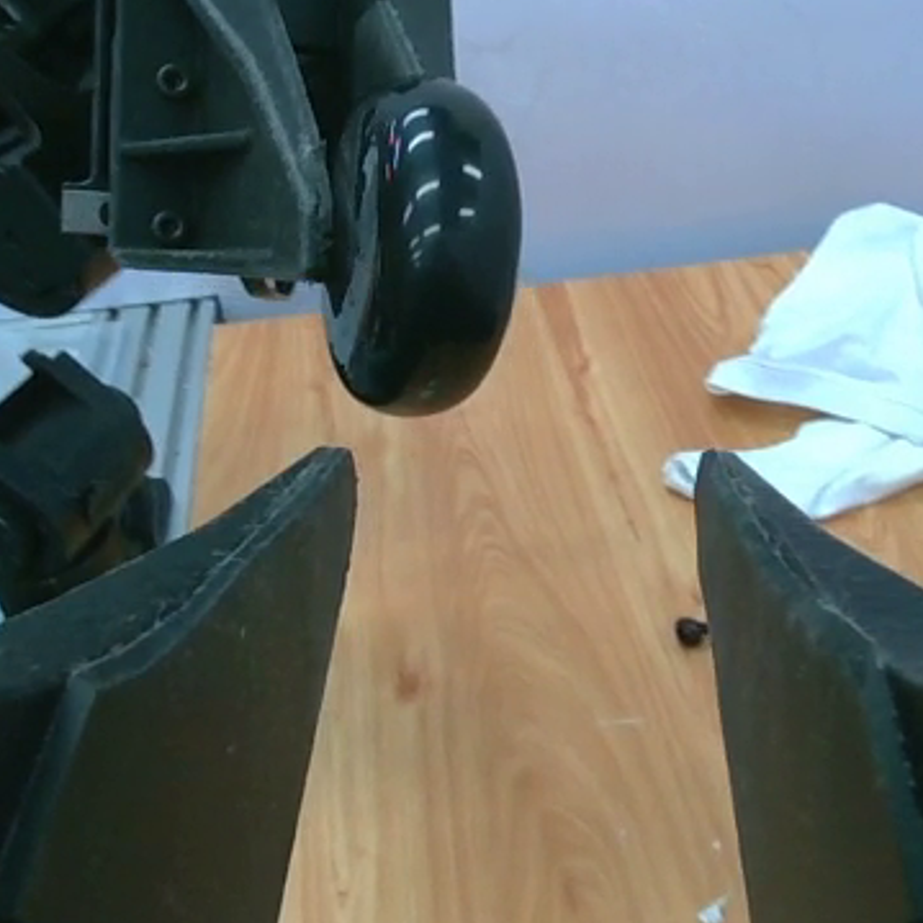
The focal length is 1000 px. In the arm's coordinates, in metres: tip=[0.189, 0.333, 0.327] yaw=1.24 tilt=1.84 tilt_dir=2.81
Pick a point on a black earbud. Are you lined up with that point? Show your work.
Black earbud: at (428, 194)
Where the gripper would land if lowered straight down: (522, 474)
Offset right in the picture ~ -0.012 m
Offset up in the picture ~ 0.005 m
Picture right, in the arm's axes = (cos(yaw), sin(yaw)) = (cos(1.24), sin(1.24)) = (0.325, 0.946)
Picture up, in the arm's axes = (-sin(yaw), cos(yaw)) = (-0.946, 0.325)
Move = offset right * picture right + offset up * picture up = -0.012 * (0.325, 0.946) + 0.005 * (-0.946, 0.325) = (-0.009, -0.010) m
New position = tip + move = (0.189, 0.333) + (-0.009, -0.010) = (0.180, 0.323) m
Distance to move = sqrt((-0.009)**2 + (-0.010)**2) = 0.013 m
Lined up (within 0.02 m)? 0.013 < 0.02, so yes
